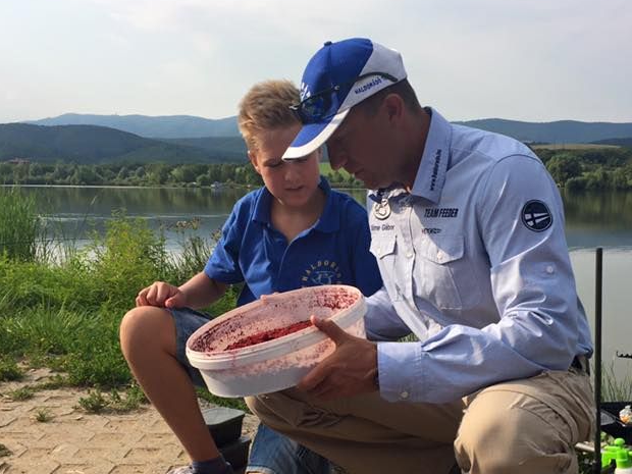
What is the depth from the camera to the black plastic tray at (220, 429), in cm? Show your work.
Edge pixels: (202, 415), (245, 415)
Actual size parallel to the image plane ≈ 17.6 cm
Size in the image = 245 − 202 = 43 px
Focal length ≈ 820 px
Depth = focal length × actual size ÷ size in the image = 820 × 17.6 ÷ 43 = 335.6 cm
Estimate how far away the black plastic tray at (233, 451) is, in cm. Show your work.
Edge pixels: (222, 455), (250, 439)
Actual size parallel to the image plane ≈ 13.3 cm
Size in the image = √((250 − 222)² + (455 − 439)²) = 32 px
Depth = focal length × actual size ÷ size in the image = 820 × 13.3 ÷ 32 = 340.8 cm
